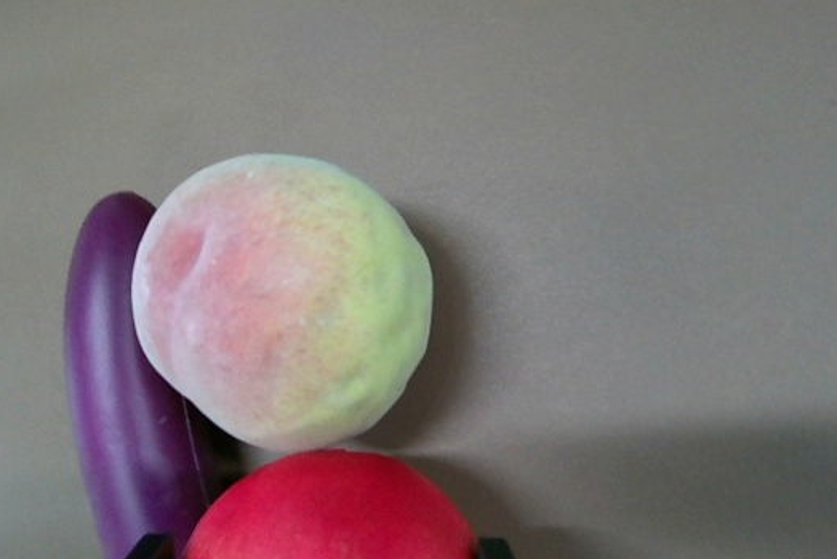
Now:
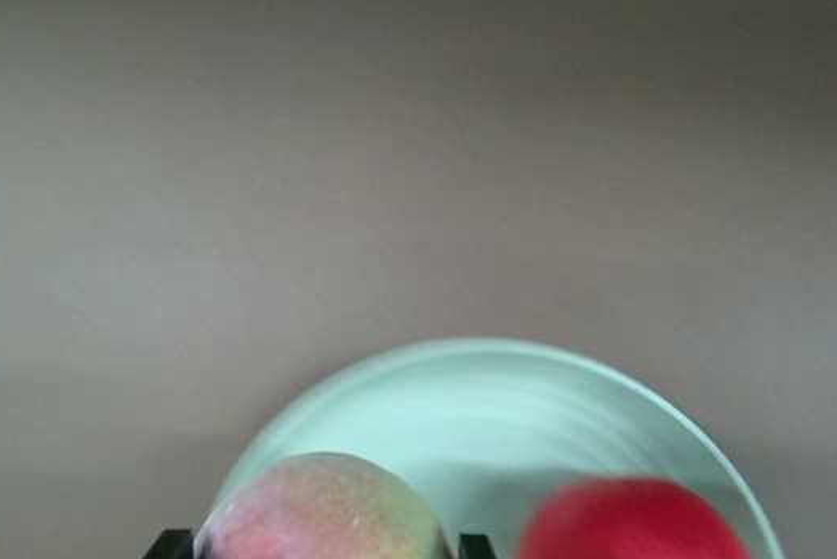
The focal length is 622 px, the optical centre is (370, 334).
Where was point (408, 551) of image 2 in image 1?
moved
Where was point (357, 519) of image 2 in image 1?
moved
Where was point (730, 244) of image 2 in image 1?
out of view
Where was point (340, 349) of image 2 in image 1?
out of view
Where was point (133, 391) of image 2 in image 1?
out of view
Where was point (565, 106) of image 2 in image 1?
out of view
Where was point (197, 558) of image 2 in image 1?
on the gripper
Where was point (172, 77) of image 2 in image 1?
out of view
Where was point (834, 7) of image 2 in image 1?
out of view
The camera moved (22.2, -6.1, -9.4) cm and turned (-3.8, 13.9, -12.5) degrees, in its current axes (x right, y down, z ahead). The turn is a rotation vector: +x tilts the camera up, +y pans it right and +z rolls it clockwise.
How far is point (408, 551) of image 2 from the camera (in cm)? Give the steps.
Match in image 1: it moved, so can't triangulate
Depth by eye ≈ 14.7 cm
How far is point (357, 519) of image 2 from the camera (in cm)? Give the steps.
Match in image 1: it moved, so can't triangulate
Depth by eye ≈ 14.7 cm
